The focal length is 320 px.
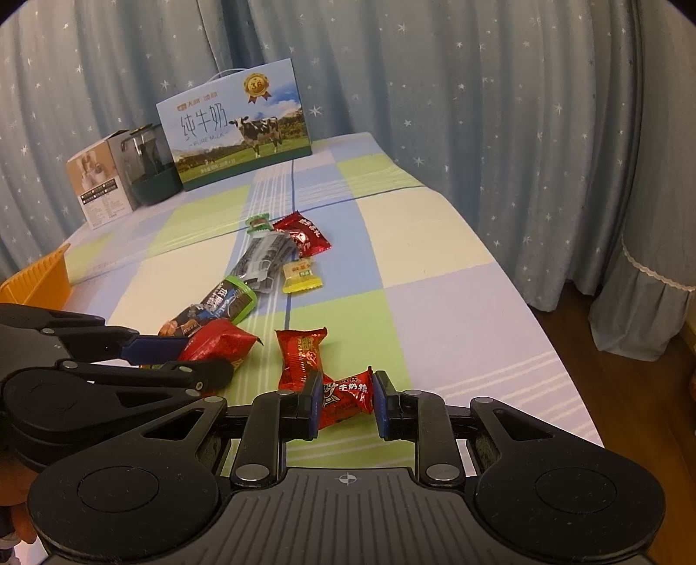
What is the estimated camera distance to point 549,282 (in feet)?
3.443

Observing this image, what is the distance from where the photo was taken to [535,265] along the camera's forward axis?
3.432ft

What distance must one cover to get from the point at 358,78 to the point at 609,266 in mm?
1125

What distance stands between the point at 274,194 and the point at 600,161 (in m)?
1.067

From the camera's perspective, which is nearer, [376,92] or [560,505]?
[560,505]

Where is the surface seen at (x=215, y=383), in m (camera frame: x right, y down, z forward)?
(-0.073, 0.046, 0.168)

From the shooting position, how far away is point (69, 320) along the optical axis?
0.137 m

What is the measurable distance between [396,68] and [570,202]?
67.0 cm

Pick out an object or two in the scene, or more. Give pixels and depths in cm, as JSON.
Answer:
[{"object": "small red milk candy", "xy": [346, 398], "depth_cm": 13.6}]

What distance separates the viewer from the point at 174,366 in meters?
0.144

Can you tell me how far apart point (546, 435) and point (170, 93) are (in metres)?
0.978

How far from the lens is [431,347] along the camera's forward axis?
19.7cm

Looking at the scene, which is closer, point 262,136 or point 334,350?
point 334,350

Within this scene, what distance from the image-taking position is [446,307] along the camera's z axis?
0.221m

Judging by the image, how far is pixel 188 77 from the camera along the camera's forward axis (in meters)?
0.541

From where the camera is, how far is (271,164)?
0.576m

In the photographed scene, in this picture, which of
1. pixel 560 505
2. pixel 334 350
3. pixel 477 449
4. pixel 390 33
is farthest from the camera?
pixel 390 33

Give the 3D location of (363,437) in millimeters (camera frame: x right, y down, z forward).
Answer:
(9, 71, 159)
